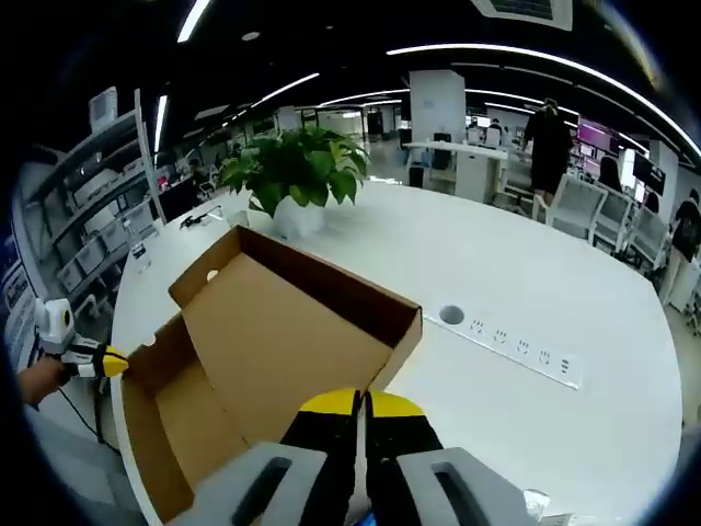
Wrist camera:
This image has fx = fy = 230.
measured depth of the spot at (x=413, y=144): 10 ft
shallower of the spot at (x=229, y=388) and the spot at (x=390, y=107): the spot at (x=229, y=388)
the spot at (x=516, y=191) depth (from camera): 7 ft
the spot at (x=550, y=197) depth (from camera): 5 ft
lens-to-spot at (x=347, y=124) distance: 17 ft
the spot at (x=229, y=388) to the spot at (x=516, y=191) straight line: 10 ft
